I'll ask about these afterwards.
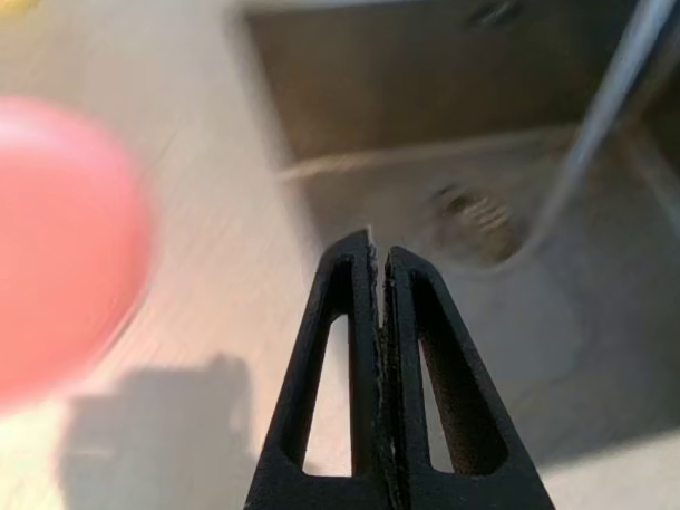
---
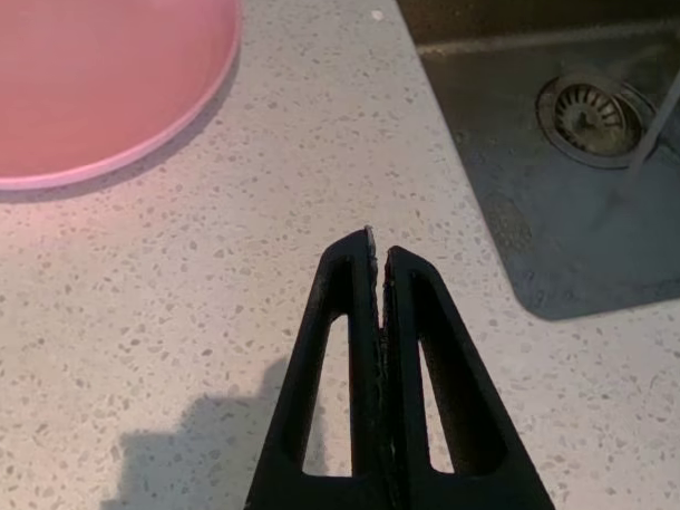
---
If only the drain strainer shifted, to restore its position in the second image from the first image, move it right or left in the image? right
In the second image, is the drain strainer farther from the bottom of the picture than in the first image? yes
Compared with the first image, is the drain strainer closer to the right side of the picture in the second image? yes
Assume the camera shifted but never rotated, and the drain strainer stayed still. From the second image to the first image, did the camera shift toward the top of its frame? yes
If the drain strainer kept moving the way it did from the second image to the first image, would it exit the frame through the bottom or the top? the bottom
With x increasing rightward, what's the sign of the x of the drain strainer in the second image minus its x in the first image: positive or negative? positive
